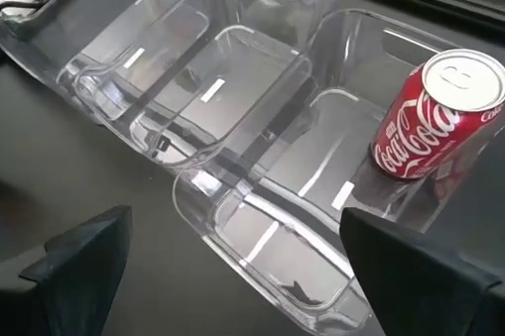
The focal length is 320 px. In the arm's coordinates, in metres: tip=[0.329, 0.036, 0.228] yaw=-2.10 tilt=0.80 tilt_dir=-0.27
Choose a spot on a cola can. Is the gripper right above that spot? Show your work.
Cola can: at (442, 114)
Where the gripper would land: (277, 272)
Error right in the image ≈ 0.131 m
Error up in the image ≈ 0.096 m
Image right, in the arm's axes = (cos(yaw), sin(yaw)) = (cos(-2.10), sin(-2.10)) = (-0.505, -0.863)
Image up, in the arm's axes = (-sin(yaw), cos(yaw)) = (0.863, -0.505)
Move = error right × image right + error up × image up = 0.131 × (-0.505, -0.863) + 0.096 × (0.863, -0.505) = (0.017, -0.162) m
Target = tip + move = (0.329, 0.036) + (0.017, -0.162) = (0.346, -0.126) m
Length of the move = √(0.017² + (-0.162)²) = 0.163 m
Lined up (within 0.02 m)? 0.163 ≥ 0.02, so no
